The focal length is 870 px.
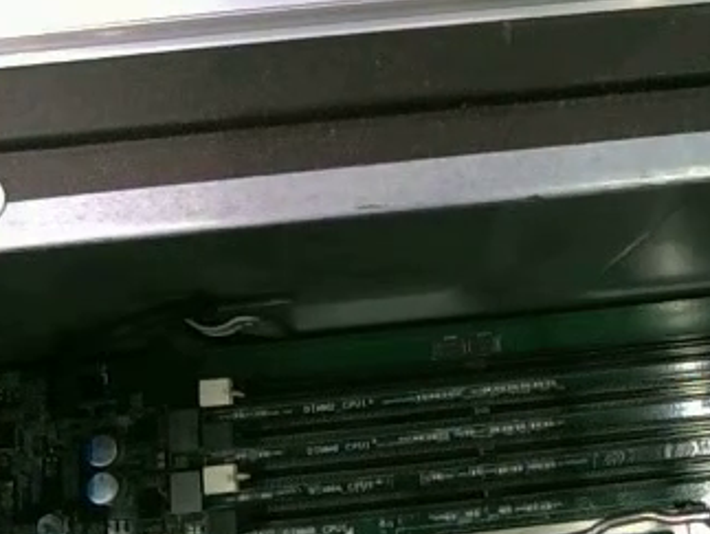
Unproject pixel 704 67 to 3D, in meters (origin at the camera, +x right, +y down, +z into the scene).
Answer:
(0.035, -0.020, 0.085)

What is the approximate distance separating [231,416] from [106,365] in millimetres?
38

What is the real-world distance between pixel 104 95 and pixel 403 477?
0.158 m

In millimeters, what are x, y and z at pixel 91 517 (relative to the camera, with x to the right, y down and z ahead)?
(-67, 63, 224)

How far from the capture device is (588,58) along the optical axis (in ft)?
0.279

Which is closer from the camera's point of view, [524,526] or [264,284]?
[264,284]

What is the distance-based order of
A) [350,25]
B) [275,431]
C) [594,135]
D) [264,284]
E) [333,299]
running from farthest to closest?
1. [350,25]
2. [275,431]
3. [333,299]
4. [264,284]
5. [594,135]

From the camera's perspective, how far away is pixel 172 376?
231 millimetres

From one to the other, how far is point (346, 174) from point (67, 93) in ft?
0.094

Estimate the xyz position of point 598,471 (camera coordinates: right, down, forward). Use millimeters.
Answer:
(62, 52, 220)

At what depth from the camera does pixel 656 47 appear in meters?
0.085

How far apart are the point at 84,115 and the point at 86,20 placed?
0.208 meters

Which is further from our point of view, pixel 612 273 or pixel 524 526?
pixel 524 526

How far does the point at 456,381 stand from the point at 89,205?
0.155 m

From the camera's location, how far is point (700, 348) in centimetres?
22.5

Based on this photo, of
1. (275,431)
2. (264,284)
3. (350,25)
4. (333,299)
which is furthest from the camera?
(350,25)

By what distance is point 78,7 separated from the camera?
27.6 cm

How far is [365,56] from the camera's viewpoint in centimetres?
8.5

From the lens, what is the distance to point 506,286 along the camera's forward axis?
0.196 meters

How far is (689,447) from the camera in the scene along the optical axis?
22.0 centimetres

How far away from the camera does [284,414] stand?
226 millimetres

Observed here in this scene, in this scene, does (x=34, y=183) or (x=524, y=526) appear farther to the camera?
(x=524, y=526)
